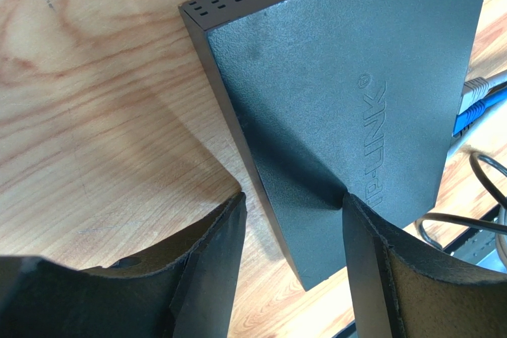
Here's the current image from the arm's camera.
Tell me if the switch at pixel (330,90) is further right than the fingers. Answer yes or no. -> Yes
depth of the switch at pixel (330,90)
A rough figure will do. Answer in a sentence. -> Seen from the camera, the switch at pixel (330,90) lies at a depth of 11 cm.
